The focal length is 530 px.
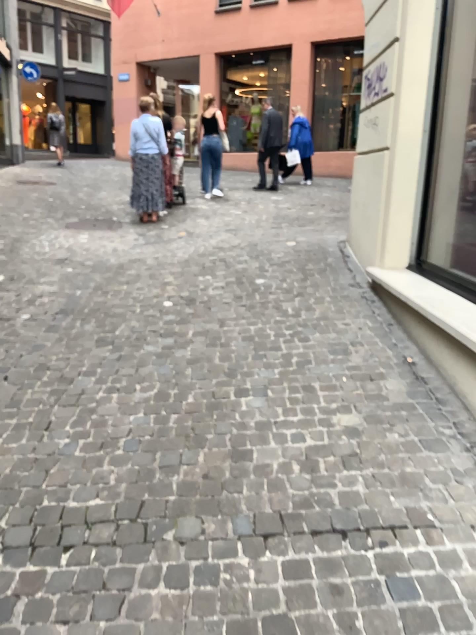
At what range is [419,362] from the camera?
9.82 ft

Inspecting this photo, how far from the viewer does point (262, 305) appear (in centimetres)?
392

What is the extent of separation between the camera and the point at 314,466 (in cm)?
216

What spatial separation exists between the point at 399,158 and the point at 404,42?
0.80 m

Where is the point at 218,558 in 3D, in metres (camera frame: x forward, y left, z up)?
(1.73, 0.06, -0.81)

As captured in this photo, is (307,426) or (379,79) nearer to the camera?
(307,426)

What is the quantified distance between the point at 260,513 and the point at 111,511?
1.79 feet

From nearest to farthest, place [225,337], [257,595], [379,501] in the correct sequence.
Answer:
[257,595] < [379,501] < [225,337]

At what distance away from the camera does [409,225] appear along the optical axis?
12.9ft

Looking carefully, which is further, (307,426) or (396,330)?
(396,330)

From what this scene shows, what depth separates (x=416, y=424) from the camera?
7.95 feet

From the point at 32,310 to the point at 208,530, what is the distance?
8.95 feet

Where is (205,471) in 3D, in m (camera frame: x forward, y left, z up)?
(2.15, 0.13, -0.65)

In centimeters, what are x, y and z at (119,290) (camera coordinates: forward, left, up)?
(444, 99, 17)

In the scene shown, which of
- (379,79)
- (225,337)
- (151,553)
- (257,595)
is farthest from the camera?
(379,79)

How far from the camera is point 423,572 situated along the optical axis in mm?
1650

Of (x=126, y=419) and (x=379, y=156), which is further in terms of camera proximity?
(x=379, y=156)

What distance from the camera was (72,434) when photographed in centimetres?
244

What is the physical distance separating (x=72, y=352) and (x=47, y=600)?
6.13 feet

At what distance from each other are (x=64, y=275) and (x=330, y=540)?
377cm

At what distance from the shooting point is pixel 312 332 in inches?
135

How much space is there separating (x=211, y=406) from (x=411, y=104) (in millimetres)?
2665

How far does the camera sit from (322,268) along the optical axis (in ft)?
15.6
